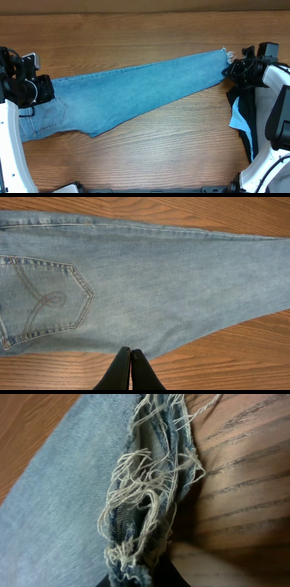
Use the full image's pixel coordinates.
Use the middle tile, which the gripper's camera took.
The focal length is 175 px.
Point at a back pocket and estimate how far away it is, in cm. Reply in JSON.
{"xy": [35, 299], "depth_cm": 28.8}
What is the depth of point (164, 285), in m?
0.34
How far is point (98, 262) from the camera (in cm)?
30.9
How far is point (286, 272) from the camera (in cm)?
41.6
